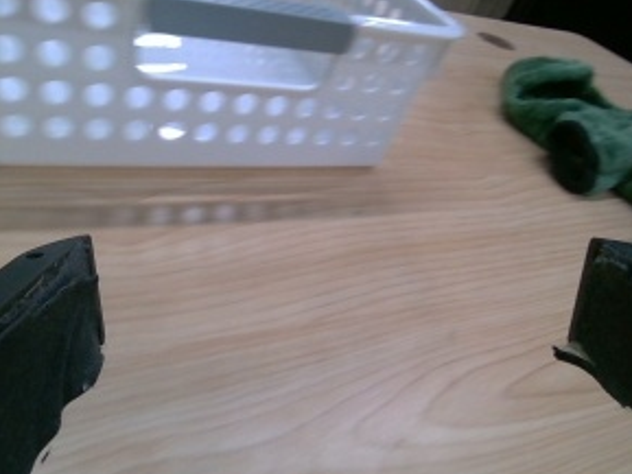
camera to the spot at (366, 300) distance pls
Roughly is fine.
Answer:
194 millimetres
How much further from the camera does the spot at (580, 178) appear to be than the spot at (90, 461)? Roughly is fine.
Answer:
203 millimetres
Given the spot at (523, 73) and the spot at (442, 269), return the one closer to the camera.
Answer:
the spot at (442, 269)
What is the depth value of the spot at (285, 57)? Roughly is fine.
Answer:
346 millimetres
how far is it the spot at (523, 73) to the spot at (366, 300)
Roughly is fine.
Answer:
283 millimetres
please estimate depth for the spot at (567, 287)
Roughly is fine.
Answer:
244 millimetres
